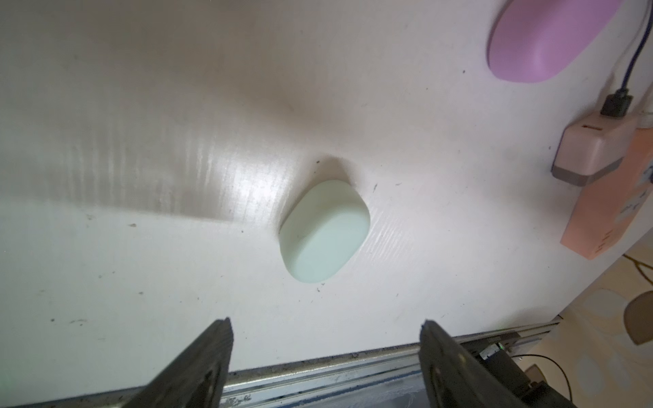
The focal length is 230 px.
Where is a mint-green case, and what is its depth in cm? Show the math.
Pixel: (325, 232)
Edge pixels: (287, 269), (358, 193)
Span in pixels = √((358 − 287)² + (269 − 193)²) = 104 px
Actual span ≈ 5.6 cm
Depth = focal length × actual span ÷ span in pixels = 230 × 5.6 ÷ 104 = 12.4 cm
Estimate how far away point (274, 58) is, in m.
0.096
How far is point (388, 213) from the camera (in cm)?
16.4
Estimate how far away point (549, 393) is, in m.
0.347
